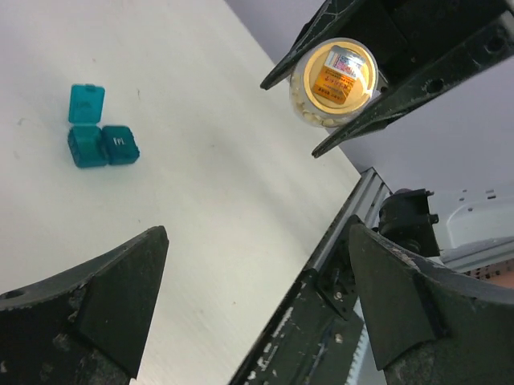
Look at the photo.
> Measure the width of the container seen at column 334, row 79 from the image.
0.048 meters
